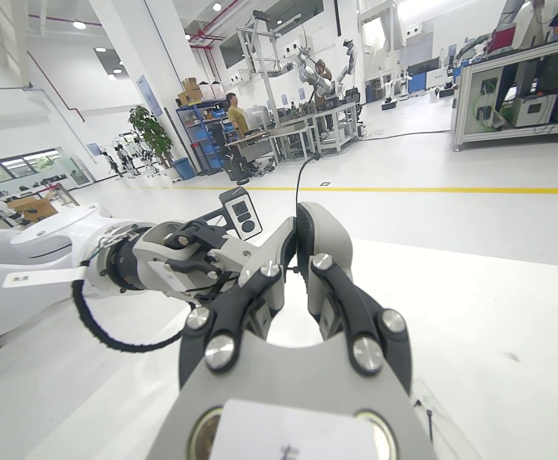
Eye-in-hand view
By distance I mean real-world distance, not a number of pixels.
What's the as-the-crow-flies distance from pixel (467, 381) to pixel (256, 178)? A rough figure will do. Use a full sentence. -> The distance from pixel (467, 381) to pixel (256, 178) is 370 cm.
distance camera pixel (122, 32)
A rough figure will do. Use a full sentence. -> The picture puts pixel (122, 32) at a depth of 353 cm.
Could you check if pixel (467, 381) is closer to the camera than 10 cm? Yes or no? -> No
